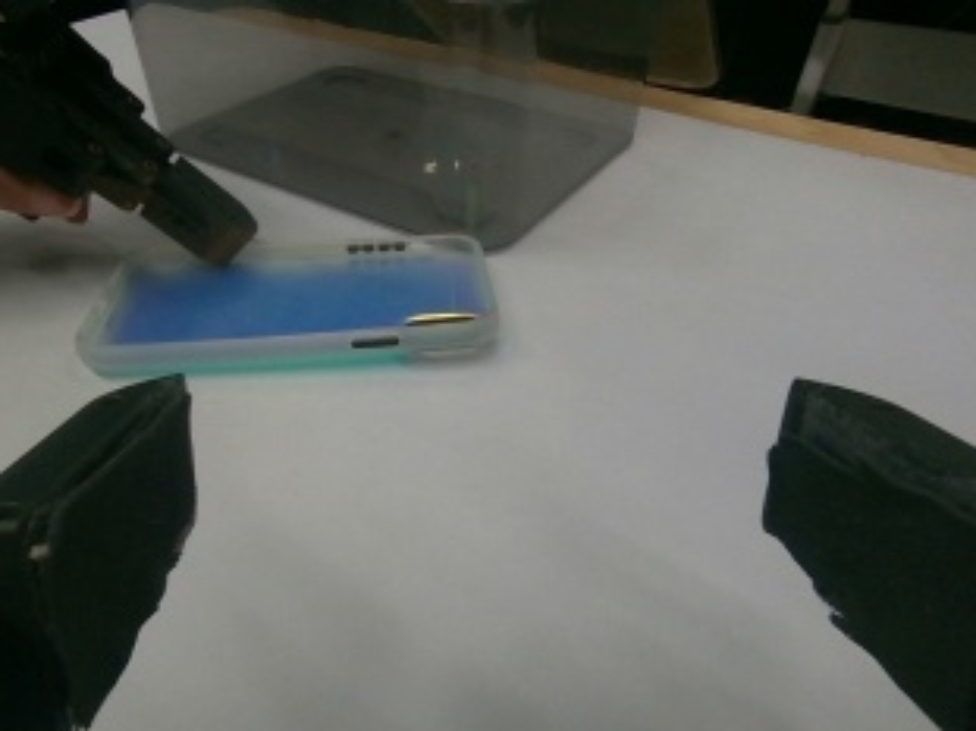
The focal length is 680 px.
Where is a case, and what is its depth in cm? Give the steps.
Pixel: (287, 309)
Edges: (84, 317), (495, 293)
Size in the image = sqrt((495 - 84)^2 + (317 - 293)^2) = 412 px
Actual size ≈ 15.8 cm
Depth = focal length * actual size / size in the image = 680 * 15.8 / 412 = 26.1 cm
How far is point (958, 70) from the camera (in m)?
1.313
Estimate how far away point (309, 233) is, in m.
0.310
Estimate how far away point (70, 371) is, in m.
0.242
